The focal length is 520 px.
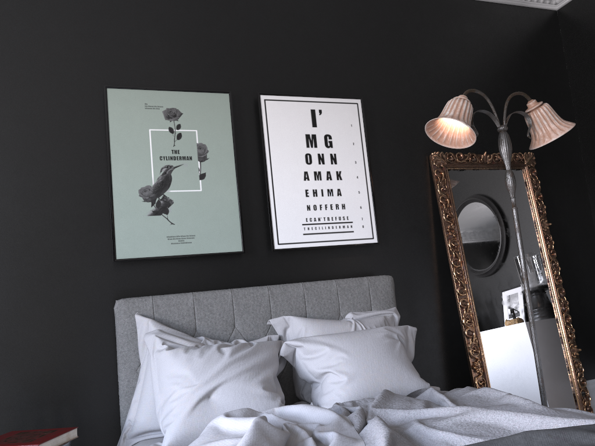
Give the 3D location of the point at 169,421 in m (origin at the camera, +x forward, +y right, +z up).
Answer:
(2.33, -0.58, -0.85)

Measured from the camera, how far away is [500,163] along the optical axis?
4099mm

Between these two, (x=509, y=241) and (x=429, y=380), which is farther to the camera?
(x=509, y=241)

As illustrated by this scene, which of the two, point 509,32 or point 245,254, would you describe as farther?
point 509,32

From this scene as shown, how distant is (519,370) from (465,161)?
159 cm

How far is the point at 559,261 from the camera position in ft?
13.8

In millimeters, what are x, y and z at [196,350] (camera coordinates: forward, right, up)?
(2583, -508, -588)

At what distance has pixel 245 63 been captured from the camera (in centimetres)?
353

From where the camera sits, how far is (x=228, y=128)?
336cm

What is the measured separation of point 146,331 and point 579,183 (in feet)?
12.2

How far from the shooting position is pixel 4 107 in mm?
2975

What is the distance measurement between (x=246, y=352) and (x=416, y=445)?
3.55 feet

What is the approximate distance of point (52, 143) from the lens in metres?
3.03

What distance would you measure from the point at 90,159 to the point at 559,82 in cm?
391

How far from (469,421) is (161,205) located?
2118 mm

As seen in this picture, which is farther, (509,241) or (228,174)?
(509,241)

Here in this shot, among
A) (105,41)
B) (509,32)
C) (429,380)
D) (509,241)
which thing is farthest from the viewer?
(509,32)

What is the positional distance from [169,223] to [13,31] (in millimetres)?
1457

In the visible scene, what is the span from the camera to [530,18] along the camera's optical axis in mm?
4496

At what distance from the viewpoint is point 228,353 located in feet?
8.43

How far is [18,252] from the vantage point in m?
2.89

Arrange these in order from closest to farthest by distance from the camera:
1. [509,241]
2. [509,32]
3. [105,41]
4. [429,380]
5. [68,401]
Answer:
[68,401] → [105,41] → [429,380] → [509,241] → [509,32]

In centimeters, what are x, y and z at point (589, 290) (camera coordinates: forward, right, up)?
(426, 241, -47)
